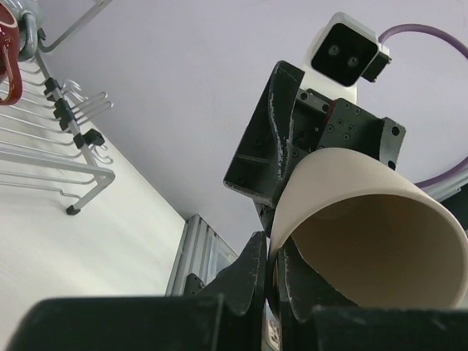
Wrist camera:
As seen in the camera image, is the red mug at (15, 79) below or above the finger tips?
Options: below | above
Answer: above
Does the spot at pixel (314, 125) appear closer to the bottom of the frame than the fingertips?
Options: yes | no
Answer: no
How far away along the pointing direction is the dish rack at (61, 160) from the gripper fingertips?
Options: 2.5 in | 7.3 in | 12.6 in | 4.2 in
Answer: 7.3 in
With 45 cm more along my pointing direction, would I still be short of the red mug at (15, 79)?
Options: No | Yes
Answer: No
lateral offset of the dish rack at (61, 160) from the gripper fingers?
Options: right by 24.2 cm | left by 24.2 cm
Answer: left by 24.2 cm
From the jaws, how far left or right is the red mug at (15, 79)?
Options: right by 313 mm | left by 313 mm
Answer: left by 313 mm
